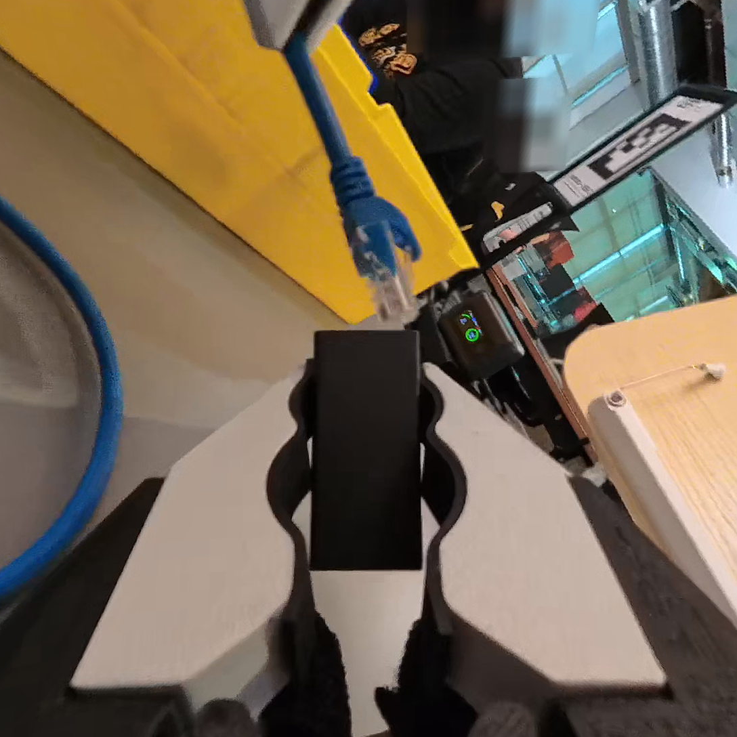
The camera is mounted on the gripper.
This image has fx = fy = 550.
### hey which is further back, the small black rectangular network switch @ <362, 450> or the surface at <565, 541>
The small black rectangular network switch @ <362, 450>.

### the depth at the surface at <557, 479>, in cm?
9.2cm.

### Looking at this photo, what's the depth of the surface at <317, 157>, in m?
0.301m.

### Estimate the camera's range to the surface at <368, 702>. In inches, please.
7.6in.

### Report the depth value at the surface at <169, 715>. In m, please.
0.058m.

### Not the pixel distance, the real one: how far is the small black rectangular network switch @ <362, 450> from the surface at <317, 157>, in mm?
225mm.

